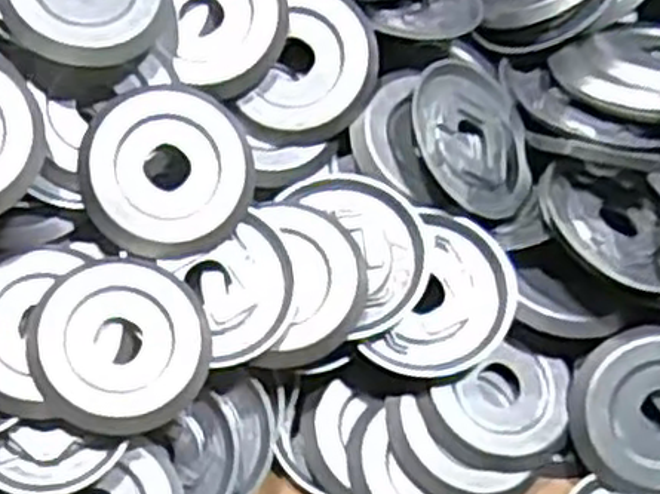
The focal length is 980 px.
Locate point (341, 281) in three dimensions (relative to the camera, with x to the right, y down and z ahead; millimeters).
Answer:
(5, 17, 486)

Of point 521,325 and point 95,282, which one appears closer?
point 95,282

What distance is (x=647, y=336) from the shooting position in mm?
510

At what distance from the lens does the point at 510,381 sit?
517 millimetres

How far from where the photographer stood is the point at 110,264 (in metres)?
0.465

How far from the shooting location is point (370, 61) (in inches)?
20.90

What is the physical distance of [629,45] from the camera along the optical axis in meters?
0.608

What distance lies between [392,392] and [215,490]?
0.102 metres

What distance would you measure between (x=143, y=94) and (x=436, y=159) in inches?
5.97

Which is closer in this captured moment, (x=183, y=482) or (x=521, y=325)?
(x=183, y=482)

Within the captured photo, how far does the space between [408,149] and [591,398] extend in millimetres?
155

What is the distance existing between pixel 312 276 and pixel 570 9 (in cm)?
24.0

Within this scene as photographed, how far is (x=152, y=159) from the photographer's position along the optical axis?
0.479 metres

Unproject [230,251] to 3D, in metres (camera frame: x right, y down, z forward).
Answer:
(-0.049, 0.002, 0.484)

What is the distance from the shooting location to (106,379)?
17.13 inches

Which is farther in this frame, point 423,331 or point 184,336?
point 423,331

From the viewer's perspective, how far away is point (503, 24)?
0.620 m

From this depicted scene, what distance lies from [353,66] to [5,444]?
0.262 metres

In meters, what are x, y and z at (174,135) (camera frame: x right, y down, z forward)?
(-0.077, -0.054, 0.483)

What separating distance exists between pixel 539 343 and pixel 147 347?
0.204 m

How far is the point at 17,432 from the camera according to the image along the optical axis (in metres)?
0.435
